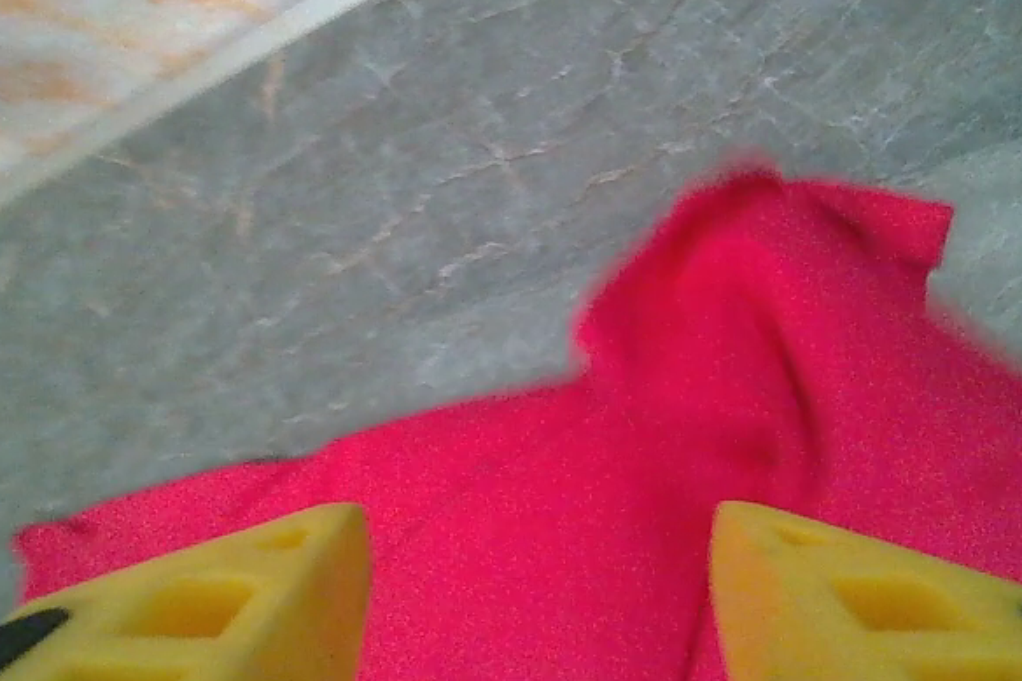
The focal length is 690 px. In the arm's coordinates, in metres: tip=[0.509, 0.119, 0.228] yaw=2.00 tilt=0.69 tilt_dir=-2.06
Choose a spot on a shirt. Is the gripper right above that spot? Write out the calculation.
Shirt: at (723, 338)
Going straight down, the gripper lands at: (749, 408)
Gap right in the image: about -0.008 m
Gap up in the image: about 0.025 m
Image right, in the arm's axes = (cos(yaw), sin(yaw)) = (cos(2.00), sin(2.00)) = (-0.416, 0.909)
Image up, in the arm's axes = (-sin(yaw), cos(yaw)) = (-0.909, -0.416)
Move = gap right * image right + gap up * image up = -0.008 * (-0.416, 0.909) + 0.025 * (-0.909, -0.416) = (-0.019, -0.018) m
Goal = tip + move = (0.509, 0.119) + (-0.019, -0.018) = (0.490, 0.101) m
Length of the move = sqrt((-0.019)^2 + (-0.018)^2) = 0.026 m
Lined up (within 0.02 m)? 0.026 >= 0.02, so no
